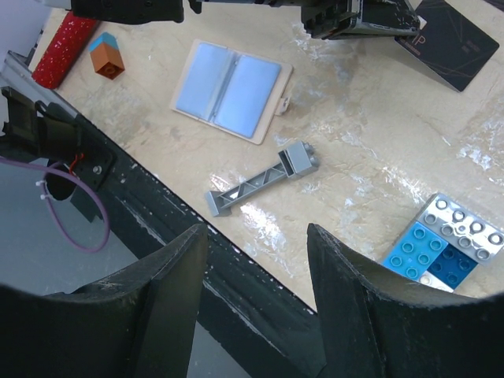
Query: How far does the black card at [455, 49] sit from the gripper fingertips? Report lengths in cm. Tell me briefly.
Result: The black card at [455, 49] sits 29.8 cm from the gripper's fingertips.
